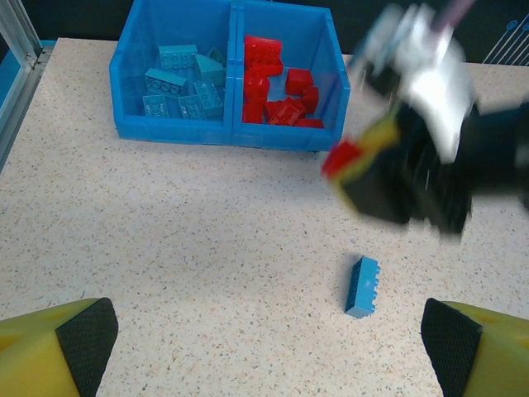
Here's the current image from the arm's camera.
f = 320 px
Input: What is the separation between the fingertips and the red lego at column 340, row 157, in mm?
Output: 187 mm
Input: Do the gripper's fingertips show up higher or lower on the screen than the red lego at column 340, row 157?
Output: lower
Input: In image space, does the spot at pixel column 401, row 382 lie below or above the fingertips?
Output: below
